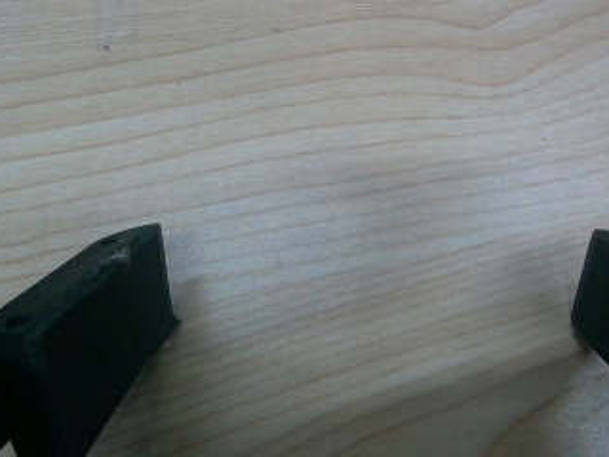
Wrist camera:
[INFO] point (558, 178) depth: 110 millimetres.
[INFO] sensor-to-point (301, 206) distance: 111 millimetres.
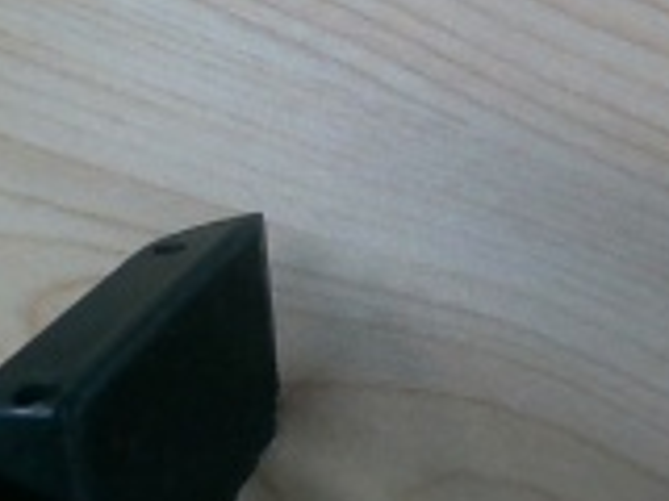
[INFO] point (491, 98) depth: 119 millimetres.
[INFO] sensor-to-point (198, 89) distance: 129 millimetres.
